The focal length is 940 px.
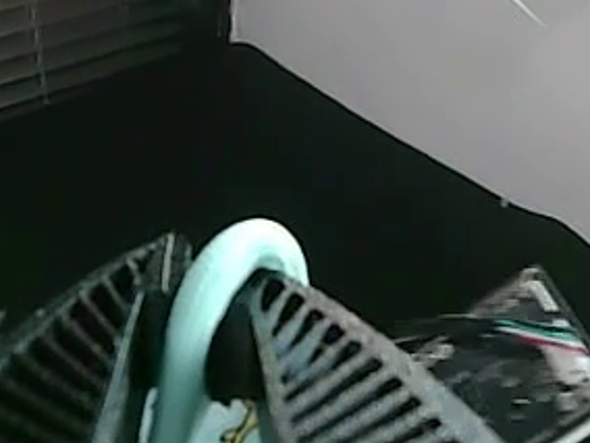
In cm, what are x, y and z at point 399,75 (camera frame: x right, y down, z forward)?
(8.4, -11.5, 74.5)

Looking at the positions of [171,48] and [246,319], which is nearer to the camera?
[246,319]

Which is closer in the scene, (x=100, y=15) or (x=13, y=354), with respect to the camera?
(x=13, y=354)

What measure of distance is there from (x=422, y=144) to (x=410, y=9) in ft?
0.377

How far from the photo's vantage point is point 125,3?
83.0cm

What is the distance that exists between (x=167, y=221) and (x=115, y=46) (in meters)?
0.223

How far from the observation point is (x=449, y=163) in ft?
2.448

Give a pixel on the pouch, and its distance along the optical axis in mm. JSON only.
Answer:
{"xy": [188, 381], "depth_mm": 123}

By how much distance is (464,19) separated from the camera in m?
0.665

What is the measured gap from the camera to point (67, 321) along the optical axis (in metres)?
0.112

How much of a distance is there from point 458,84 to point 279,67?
0.242m

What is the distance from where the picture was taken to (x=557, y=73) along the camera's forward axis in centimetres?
62.7

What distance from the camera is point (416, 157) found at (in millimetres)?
778

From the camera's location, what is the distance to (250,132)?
80.4cm

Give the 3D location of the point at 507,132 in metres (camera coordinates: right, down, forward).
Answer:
(0.153, -0.065, 0.685)

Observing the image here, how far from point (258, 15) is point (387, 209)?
0.243 metres

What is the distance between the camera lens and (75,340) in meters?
0.111

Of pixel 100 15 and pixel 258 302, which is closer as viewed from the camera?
pixel 258 302
